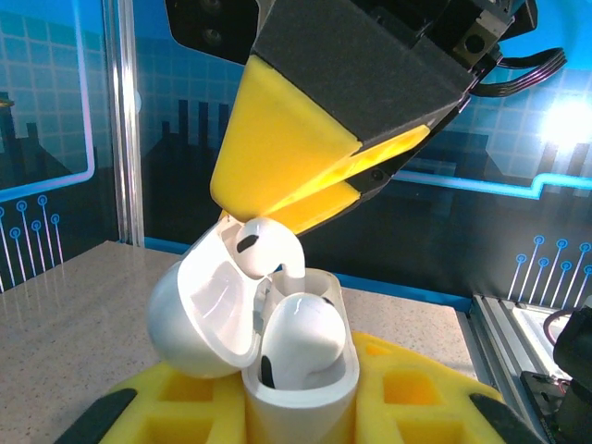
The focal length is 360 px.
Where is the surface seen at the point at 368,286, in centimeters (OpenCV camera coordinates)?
(14.3, 12.8, 71.1)

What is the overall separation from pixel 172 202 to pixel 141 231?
10.6 centimetres

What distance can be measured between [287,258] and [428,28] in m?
0.079

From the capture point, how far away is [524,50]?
552 mm

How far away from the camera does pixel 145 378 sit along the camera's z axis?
0.065 metres

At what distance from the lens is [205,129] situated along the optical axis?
0.712 m

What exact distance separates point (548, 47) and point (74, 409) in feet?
2.589

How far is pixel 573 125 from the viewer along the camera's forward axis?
564mm

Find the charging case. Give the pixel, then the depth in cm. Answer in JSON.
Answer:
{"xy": [306, 407], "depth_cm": 5.5}

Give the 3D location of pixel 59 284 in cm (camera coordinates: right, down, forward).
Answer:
(-38.9, 10.4, 58.8)

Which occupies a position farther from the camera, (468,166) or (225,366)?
(468,166)

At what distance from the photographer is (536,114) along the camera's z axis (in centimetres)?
57.2

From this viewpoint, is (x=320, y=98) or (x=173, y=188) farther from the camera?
(x=173, y=188)

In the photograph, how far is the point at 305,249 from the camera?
29.01 inches

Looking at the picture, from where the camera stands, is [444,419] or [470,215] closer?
[444,419]

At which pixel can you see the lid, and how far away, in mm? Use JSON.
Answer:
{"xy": [199, 315], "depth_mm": 56}

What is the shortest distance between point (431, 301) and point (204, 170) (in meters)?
0.518

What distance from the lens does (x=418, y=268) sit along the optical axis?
2.271ft

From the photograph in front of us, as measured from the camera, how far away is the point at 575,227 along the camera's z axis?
1.986ft
